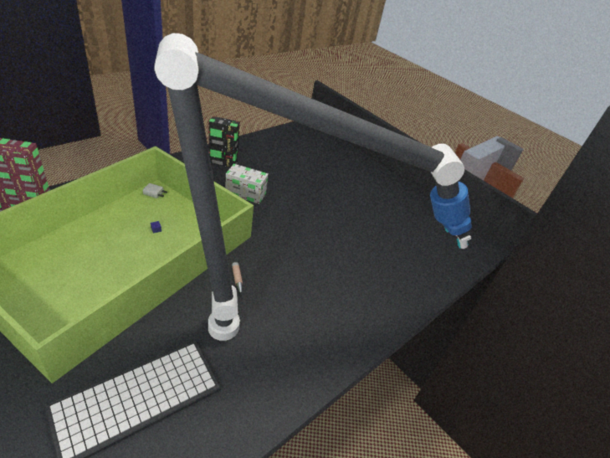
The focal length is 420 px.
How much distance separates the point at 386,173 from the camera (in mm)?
1630

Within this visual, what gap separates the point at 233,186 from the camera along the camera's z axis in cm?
135.9

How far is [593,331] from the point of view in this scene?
1.193 metres

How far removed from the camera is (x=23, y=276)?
1029mm

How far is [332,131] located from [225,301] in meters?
0.444

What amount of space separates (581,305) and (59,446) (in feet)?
4.290

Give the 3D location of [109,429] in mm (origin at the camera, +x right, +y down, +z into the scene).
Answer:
(-362, 371, 792)

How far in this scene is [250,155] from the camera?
5.186 feet

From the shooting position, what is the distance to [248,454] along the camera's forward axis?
31.96 inches

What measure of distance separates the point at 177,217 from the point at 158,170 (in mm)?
197

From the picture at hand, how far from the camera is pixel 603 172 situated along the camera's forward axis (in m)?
1.034

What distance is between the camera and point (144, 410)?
82.8cm

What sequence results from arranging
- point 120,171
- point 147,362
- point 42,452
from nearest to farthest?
point 42,452
point 147,362
point 120,171

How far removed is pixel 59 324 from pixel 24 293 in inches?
5.20

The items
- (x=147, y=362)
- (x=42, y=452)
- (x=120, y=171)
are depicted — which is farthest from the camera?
(x=120, y=171)

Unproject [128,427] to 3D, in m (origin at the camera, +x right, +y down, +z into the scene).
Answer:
(-0.330, 0.370, 0.800)

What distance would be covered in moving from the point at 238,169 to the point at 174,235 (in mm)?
304

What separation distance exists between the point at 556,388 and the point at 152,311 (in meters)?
1.256

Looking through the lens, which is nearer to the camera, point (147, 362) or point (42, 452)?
point (42, 452)

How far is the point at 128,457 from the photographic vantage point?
2.552ft

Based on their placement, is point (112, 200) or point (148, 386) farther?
point (112, 200)

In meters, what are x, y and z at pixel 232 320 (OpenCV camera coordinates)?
(-0.167, 0.209, 0.975)
